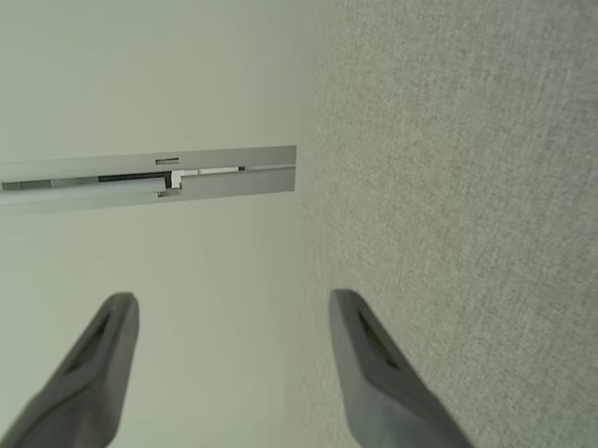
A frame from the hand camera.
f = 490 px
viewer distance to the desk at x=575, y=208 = 15.8 cm
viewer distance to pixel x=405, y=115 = 24.4 cm
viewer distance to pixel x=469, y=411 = 21.0 cm
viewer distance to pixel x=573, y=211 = 15.9 cm
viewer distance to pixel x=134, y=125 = 70.8 cm
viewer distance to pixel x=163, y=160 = 74.5 cm
